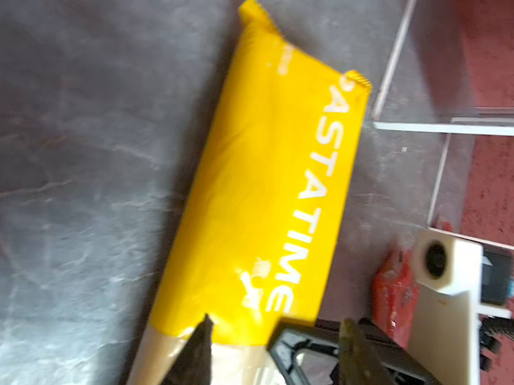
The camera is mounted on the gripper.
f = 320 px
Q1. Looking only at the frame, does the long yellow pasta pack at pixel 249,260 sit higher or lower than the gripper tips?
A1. higher

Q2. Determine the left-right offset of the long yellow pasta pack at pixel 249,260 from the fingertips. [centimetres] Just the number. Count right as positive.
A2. -1.1

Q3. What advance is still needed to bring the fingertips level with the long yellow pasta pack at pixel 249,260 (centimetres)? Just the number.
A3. 5.2

